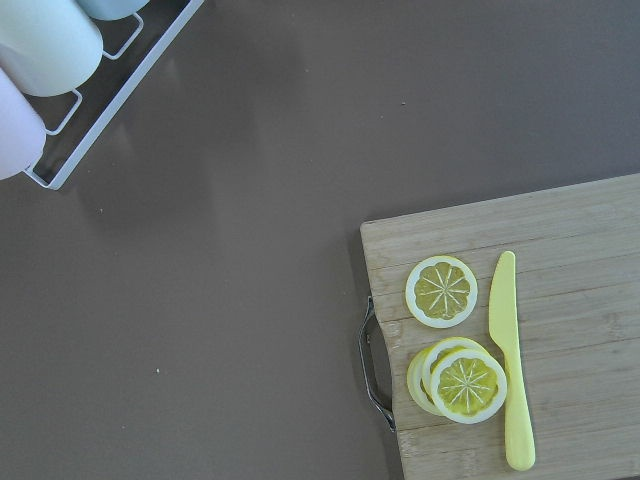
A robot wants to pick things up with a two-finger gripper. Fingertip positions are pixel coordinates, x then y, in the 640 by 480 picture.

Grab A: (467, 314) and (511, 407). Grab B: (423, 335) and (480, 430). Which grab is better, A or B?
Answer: B

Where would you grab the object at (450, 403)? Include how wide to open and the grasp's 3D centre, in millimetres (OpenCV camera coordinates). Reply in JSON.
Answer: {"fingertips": [[443, 325], [476, 430]], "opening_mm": 87, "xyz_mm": [112, 108, 374]}

